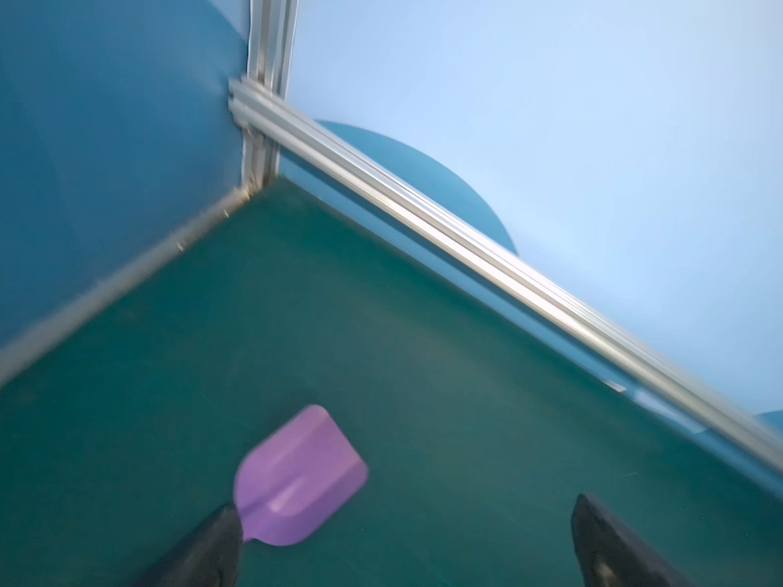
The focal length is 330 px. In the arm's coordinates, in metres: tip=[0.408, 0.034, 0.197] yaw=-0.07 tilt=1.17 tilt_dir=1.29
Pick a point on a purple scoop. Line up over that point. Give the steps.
Purple scoop: pixel (301, 473)
Going straight down, the gripper lands at: (277, 566)
Offset right in the image ~ 0.002 m
Offset up in the image ~ 0.051 m
Image right, in the arm's axes = (cos(yaw), sin(yaw)) = (cos(-0.07), sin(-0.07)) = (0.998, -0.070)
Image up, in the arm's axes = (-sin(yaw), cos(yaw)) = (0.070, 0.998)
Move = offset right * image right + offset up * image up = 0.002 * (0.998, -0.070) + 0.051 * (0.070, 0.998) = (0.006, 0.051) m
New position = tip + move = (0.408, 0.034) + (0.006, 0.051) = (0.414, 0.085) m
Length of the move = sqrt(0.006**2 + 0.051**2) = 0.051 m
Lined up to begin with (within 0.02 m)? 0.051 >= 0.02, so no
